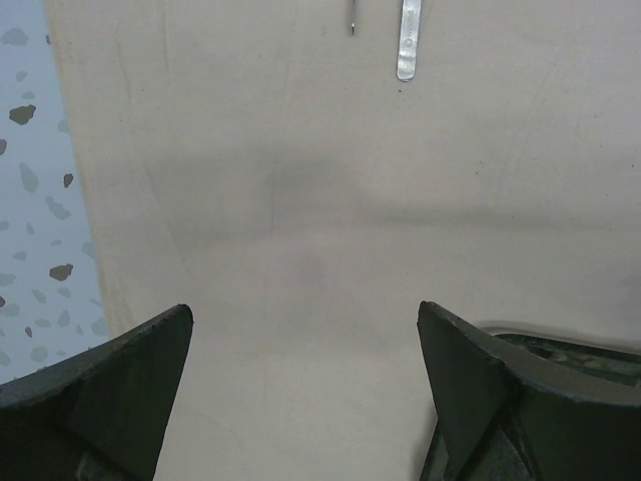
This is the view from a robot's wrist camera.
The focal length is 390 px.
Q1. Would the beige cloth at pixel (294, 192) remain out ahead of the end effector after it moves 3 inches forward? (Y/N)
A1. Y.

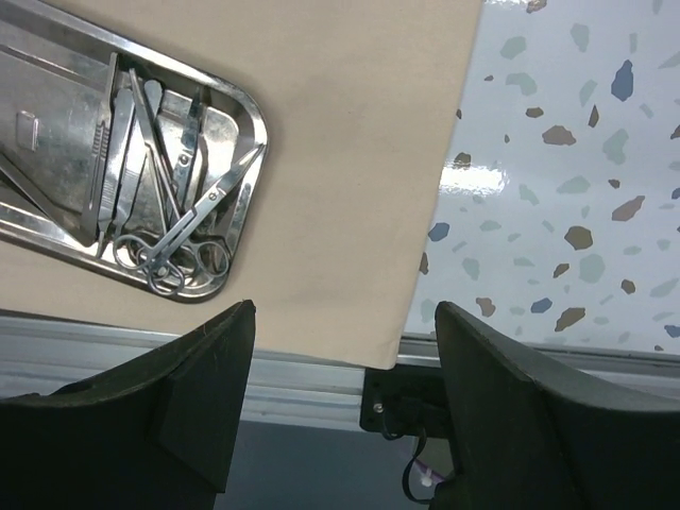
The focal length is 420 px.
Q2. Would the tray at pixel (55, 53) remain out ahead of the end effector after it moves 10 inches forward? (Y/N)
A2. N.

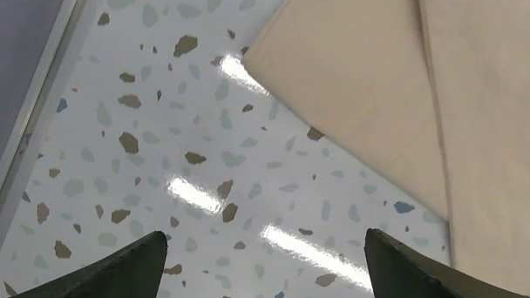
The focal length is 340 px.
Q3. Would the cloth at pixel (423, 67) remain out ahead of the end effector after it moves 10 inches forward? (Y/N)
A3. N.

